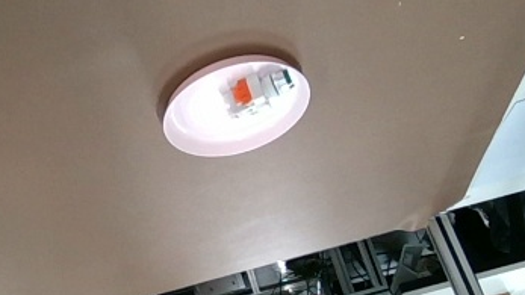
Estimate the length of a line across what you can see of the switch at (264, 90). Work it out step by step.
Real size ≈ 8.0 cm
Opposite edges: (227, 102), (294, 82)
Size in the image = sqrt((294 - 227)^2 + (102 - 82)^2) = 70 px
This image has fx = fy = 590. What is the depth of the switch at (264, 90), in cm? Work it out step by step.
Distance from the camera = focal length * real size / size in the image = 590 * 8.0 / 70 = 67.4 cm
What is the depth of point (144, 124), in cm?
72.0
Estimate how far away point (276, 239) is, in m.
1.132
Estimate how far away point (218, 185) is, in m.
0.892
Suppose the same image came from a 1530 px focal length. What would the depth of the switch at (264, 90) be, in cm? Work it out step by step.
Distance from the camera = focal length * real size / size in the image = 1530 * 8.0 / 70 = 174.9 cm
